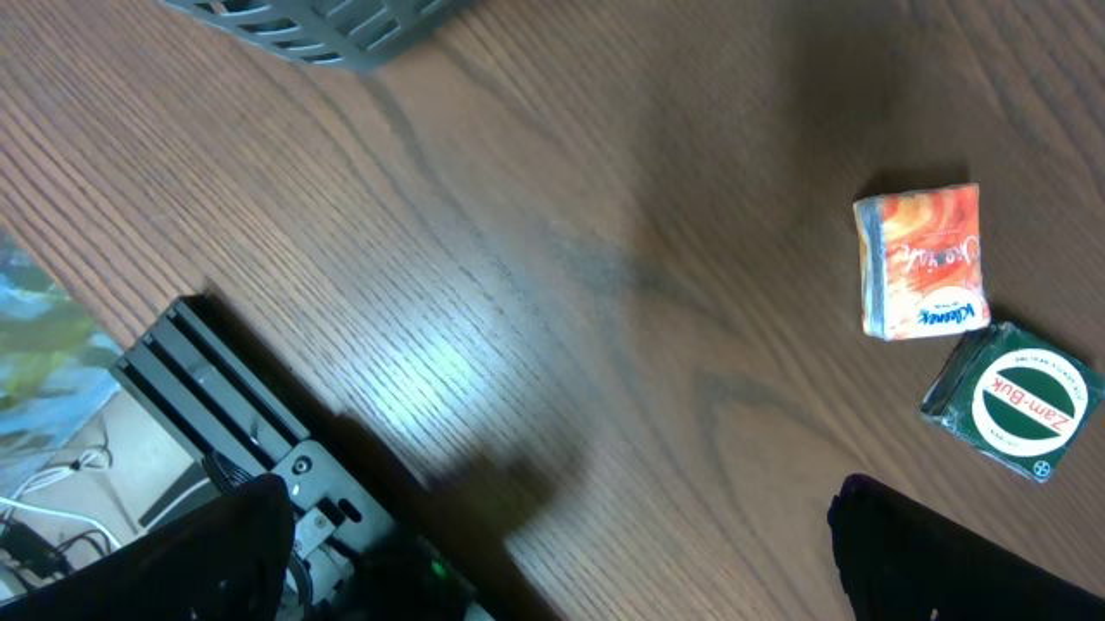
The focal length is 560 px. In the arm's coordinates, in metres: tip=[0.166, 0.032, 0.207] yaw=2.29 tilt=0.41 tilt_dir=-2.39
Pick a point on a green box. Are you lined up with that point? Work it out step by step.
Green box: at (1014, 395)
Going straight down, the gripper lands at: (559, 352)
Offset right in the picture ≈ 0.232 m
Offset up in the picture ≈ -0.016 m
Picture right, in the arm's axes = (cos(yaw), sin(yaw)) = (cos(2.29), sin(2.29)) = (-0.659, 0.752)
Picture up, in the arm's axes = (-sin(yaw), cos(yaw)) = (-0.752, -0.659)
Move = offset right · picture right + offset up · picture up = 0.232 · (-0.659, 0.752) + (-0.016) · (-0.752, -0.659) = (-0.141, 0.185) m
New position = tip + move = (0.166, 0.032) + (-0.141, 0.185) = (0.025, 0.217) m
Distance to move = √((-0.141)² + 0.185²) = 0.233 m
Lined up (within 0.02 m)? 0.233 ≥ 0.02, so no
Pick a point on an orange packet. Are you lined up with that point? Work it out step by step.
Orange packet: at (919, 225)
Going straight down, the gripper lands at: (559, 352)
Offset right in the picture ≈ 0.175 m
Offset up in the picture ≈ 0.069 m
Picture right, in the arm's axes = (cos(yaw), sin(yaw)) = (cos(2.29), sin(2.29)) = (-0.659, 0.752)
Picture up, in the arm's axes = (-sin(yaw), cos(yaw)) = (-0.752, -0.659)
Move = offset right · picture right + offset up · picture up = 0.175 · (-0.659, 0.752) + 0.069 · (-0.752, -0.659) = (-0.167, 0.086) m
New position = tip + move = (0.166, 0.032) + (-0.167, 0.086) = (-0.001, 0.118) m
Distance to move = √((-0.167)² + 0.086²) = 0.188 m
Lined up (within 0.02 m)? 0.188 ≥ 0.02, so no
